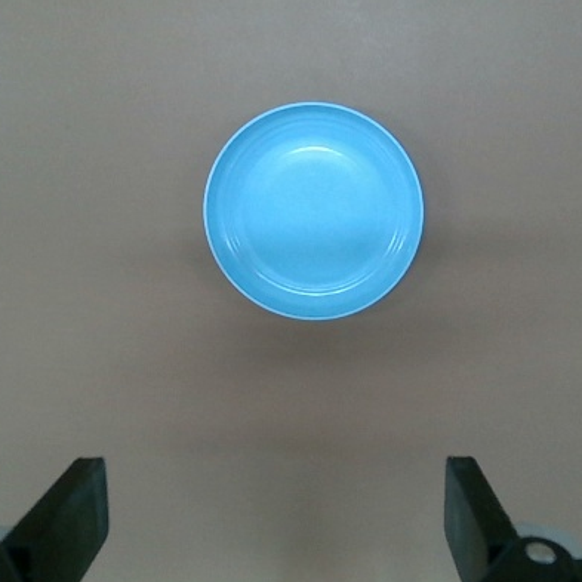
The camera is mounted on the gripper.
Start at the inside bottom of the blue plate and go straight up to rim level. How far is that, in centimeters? 1.7
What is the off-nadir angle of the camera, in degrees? 18
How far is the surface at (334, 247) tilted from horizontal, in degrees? 2
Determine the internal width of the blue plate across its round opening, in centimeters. 18.6
